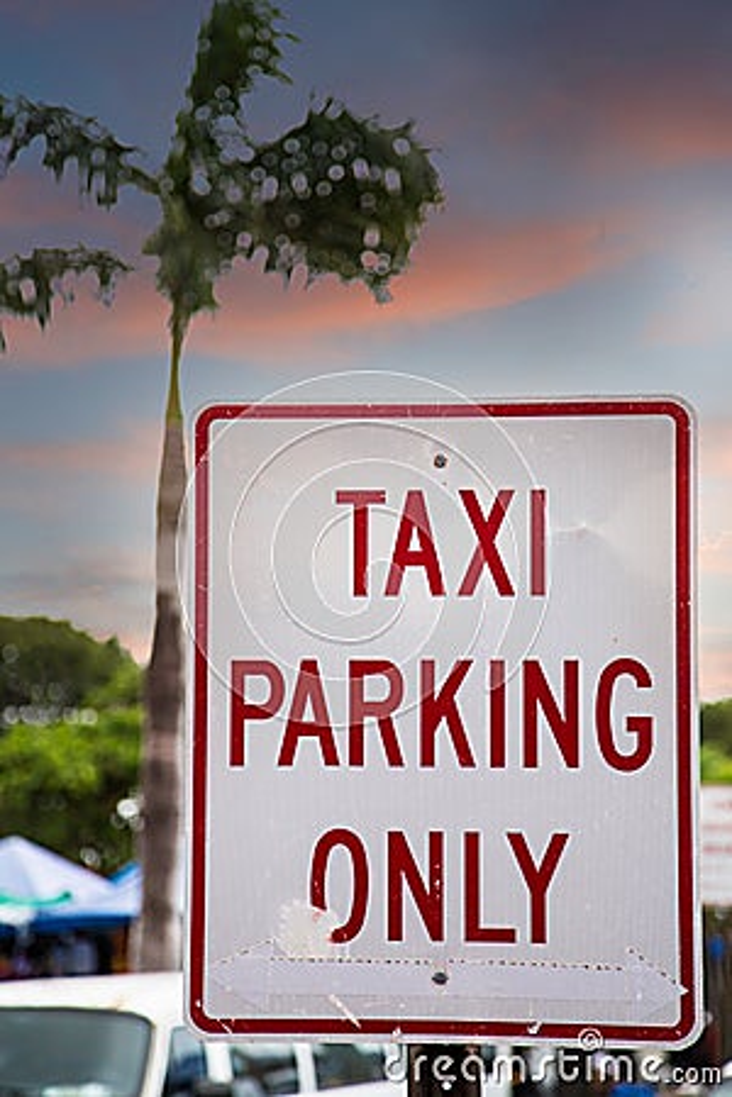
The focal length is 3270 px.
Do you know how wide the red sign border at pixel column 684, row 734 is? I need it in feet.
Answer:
Looks like 1.2 feet.
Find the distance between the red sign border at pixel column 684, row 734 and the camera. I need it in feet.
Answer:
Estimated at 7.6 feet.
